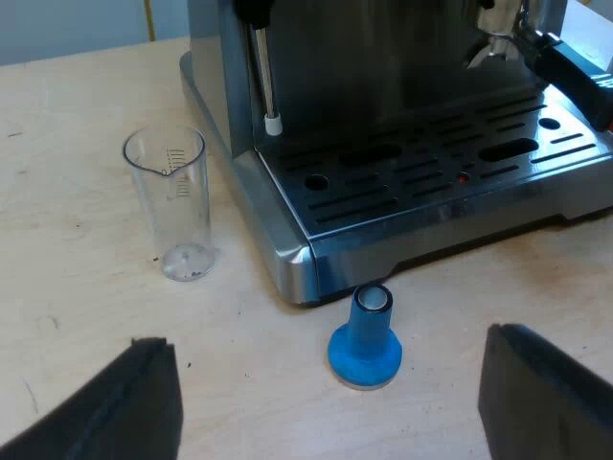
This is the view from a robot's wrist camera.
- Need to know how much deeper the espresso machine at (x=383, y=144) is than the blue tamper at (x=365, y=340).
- about 11.8 centimetres
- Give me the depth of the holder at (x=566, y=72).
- about 37.5 centimetres
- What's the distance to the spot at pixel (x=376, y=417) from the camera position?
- about 37.5 centimetres
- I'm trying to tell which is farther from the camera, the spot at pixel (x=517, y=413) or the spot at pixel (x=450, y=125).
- the spot at pixel (x=450, y=125)
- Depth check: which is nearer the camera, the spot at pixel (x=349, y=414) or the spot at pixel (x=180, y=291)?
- the spot at pixel (x=349, y=414)
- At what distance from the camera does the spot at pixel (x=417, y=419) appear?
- about 37.5 centimetres
